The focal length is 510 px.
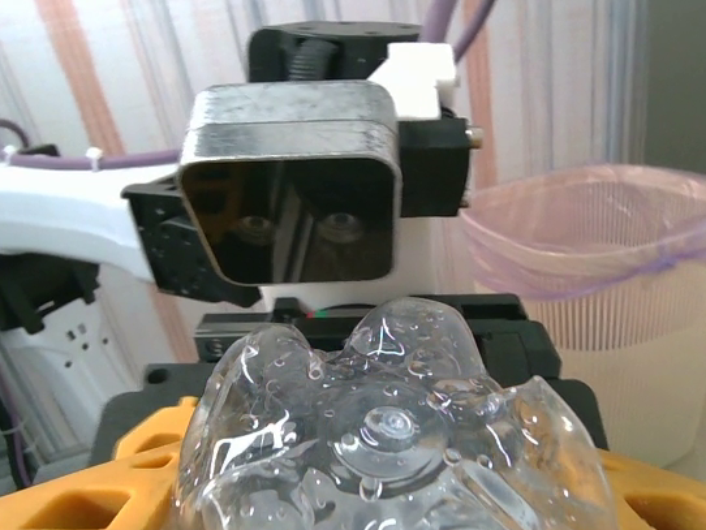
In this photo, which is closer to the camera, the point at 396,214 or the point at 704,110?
the point at 396,214

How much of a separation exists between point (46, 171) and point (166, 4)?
39.7 cm

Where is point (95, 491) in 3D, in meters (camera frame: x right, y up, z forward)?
(-0.036, -0.032, 0.072)

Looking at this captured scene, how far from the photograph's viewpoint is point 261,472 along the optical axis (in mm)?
62

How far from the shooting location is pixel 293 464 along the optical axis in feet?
0.203

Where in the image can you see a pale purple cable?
[440, 5]

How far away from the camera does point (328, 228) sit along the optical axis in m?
0.119

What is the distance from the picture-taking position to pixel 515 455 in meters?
0.062

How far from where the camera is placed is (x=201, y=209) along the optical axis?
0.379ft

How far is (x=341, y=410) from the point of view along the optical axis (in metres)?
0.067

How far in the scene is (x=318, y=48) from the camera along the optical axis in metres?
0.176

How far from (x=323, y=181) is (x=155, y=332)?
2.441 ft

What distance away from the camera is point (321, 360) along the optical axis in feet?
0.252

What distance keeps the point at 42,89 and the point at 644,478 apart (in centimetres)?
75.5

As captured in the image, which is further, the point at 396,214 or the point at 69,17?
the point at 69,17

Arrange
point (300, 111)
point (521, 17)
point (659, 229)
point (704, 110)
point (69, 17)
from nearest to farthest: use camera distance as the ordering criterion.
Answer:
1. point (300, 111)
2. point (659, 229)
3. point (69, 17)
4. point (521, 17)
5. point (704, 110)

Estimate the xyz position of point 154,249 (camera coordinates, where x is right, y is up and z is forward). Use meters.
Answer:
(-0.098, 0.008, 0.257)

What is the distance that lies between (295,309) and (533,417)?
0.347 feet
